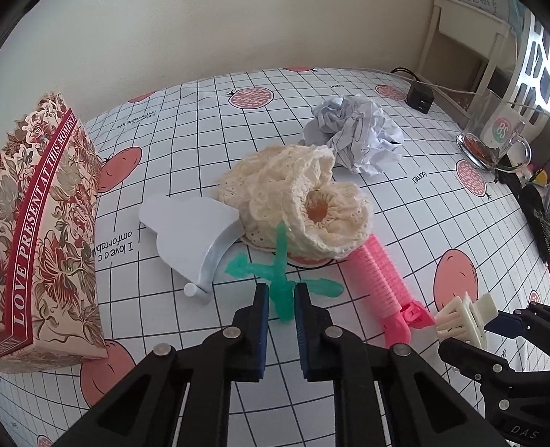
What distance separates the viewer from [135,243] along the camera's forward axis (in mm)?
158

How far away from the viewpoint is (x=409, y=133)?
0.828 feet

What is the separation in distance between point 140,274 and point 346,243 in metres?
0.146

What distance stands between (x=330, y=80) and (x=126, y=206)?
36.5 cm

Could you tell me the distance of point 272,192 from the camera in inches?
4.68

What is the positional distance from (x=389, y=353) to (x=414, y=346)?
0.294 feet

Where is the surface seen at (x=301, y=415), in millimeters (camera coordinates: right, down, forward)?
(16, 117, 98)

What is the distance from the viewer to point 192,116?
0.252m

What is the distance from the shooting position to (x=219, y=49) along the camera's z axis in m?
0.329

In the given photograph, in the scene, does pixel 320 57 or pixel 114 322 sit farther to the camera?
pixel 320 57

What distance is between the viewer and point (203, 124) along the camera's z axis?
0.792 feet

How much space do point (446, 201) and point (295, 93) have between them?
247 mm

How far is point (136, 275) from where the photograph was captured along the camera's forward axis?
144 millimetres

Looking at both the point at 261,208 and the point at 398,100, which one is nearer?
the point at 261,208

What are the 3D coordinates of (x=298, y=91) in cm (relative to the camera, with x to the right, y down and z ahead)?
(3.5, -19.8, 29.3)

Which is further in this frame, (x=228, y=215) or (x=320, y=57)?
(x=320, y=57)

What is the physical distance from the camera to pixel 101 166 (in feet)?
0.685
